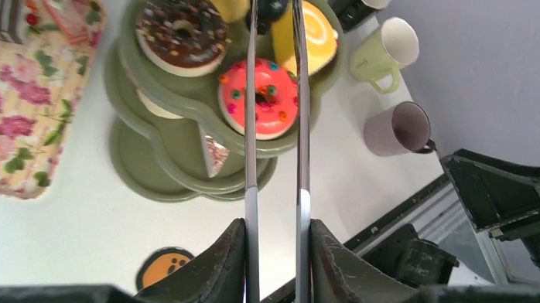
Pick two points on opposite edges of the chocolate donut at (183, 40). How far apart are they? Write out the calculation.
Real span ≈ 6.8 cm
Edge pixels: (138, 38), (228, 38)
Span in pixels = 228 - 138 = 90 px
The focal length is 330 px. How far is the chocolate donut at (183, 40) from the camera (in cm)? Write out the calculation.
Depth = focal length × real span / span in pixels = 330 × 6.8 / 90 = 24.9 cm
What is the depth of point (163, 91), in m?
0.258
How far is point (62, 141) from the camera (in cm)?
43.6
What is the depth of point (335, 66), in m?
0.325
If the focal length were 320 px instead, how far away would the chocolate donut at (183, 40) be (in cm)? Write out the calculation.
Depth = focal length × real span / span in pixels = 320 × 6.8 / 90 = 24.2 cm
